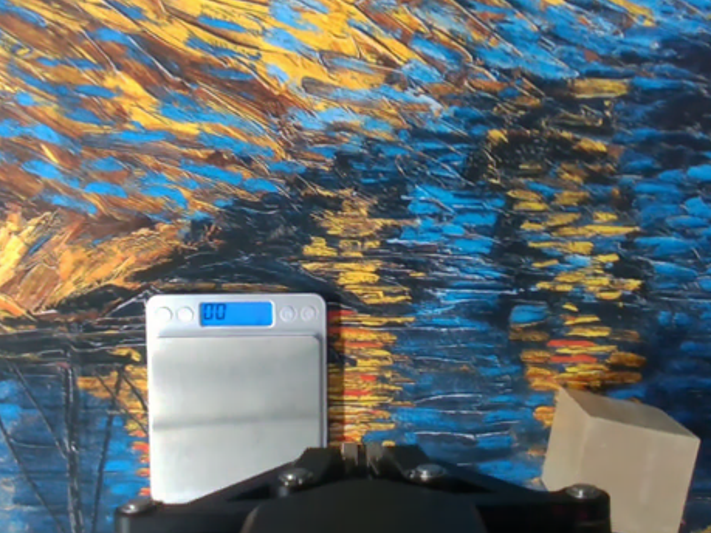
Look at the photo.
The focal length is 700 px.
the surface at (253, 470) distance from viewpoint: 41.1 centimeters
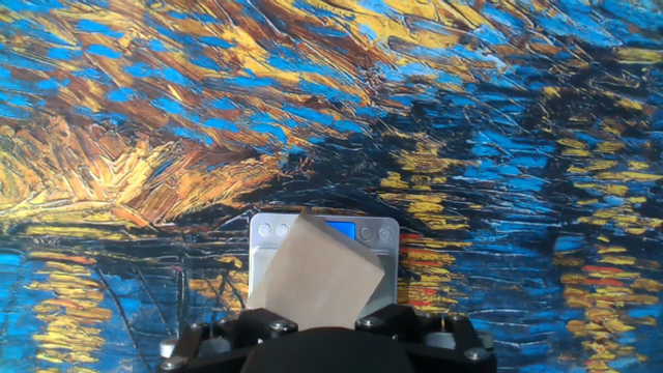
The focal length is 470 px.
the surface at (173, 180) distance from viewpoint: 33.3 centimeters
